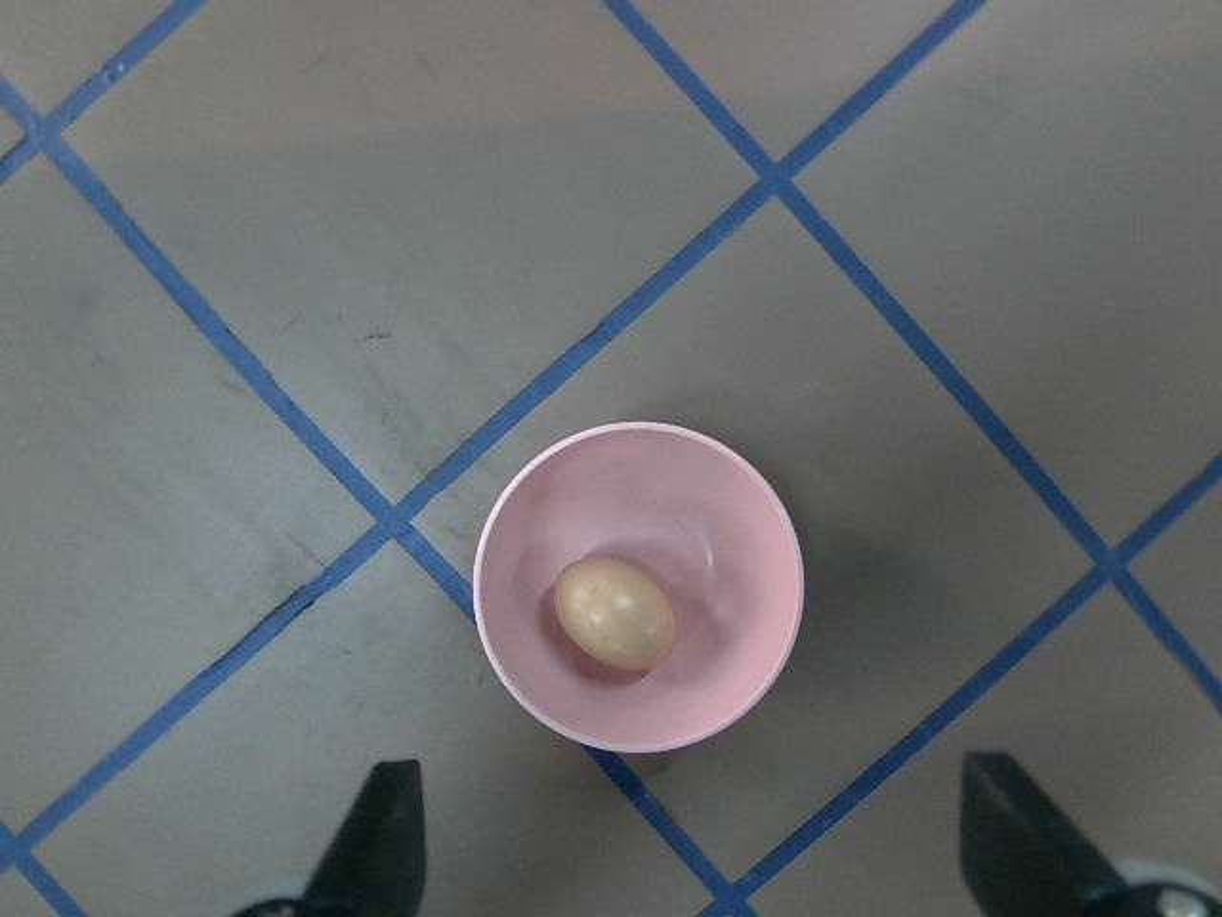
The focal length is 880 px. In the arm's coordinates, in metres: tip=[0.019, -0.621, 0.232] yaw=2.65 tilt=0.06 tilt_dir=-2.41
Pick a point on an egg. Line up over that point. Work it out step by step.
Egg: pixel (613, 610)
Going straight down, the gripper lands at: (636, 572)
Offset right in the picture ≈ -0.009 m
Offset up in the picture ≈ -0.014 m
Picture right, in the arm's axes = (cos(yaw), sin(yaw)) = (cos(2.65), sin(2.65)) = (-0.882, 0.472)
Picture up, in the arm's axes = (-sin(yaw), cos(yaw)) = (-0.472, -0.882)
Move = offset right * picture right + offset up * picture up = -0.009 * (-0.882, 0.472) + (-0.014) * (-0.472, -0.882) = (0.015, 0.008) m
Target = tip + move = (0.019, -0.621) + (0.015, 0.008) = (0.034, -0.613) m
Length of the move = sqrt(0.015^2 + 0.008^2) = 0.017 m
Lined up to begin with (within 0.02 m)? 0.017 < 0.02, so yes
